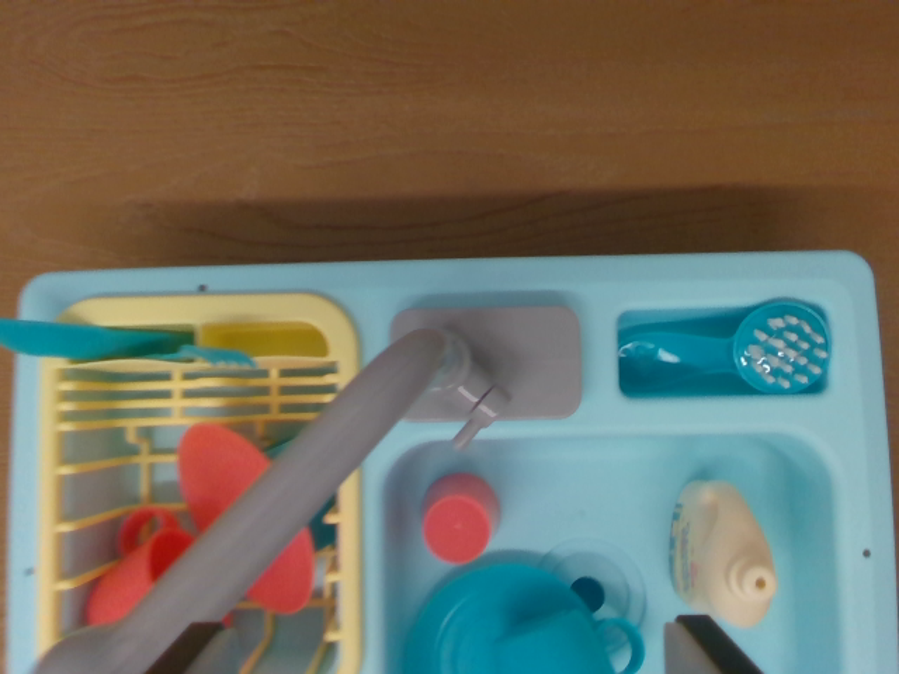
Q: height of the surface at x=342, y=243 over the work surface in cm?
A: Approx. 0.0 centimetres.
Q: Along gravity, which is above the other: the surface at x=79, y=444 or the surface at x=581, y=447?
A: The surface at x=79, y=444.
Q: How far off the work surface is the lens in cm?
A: Approx. 47.9 centimetres.
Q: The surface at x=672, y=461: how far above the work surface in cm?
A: Approx. 3.1 centimetres.
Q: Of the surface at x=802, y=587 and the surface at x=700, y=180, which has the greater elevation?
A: The surface at x=802, y=587.
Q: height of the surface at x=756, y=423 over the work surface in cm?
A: Approx. 9.3 centimetres.
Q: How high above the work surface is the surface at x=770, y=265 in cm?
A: Approx. 9.4 centimetres.
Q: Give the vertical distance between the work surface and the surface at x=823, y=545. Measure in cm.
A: Approx. 7.5 centimetres.
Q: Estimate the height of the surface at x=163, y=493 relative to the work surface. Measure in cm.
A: Approx. 4.0 centimetres.
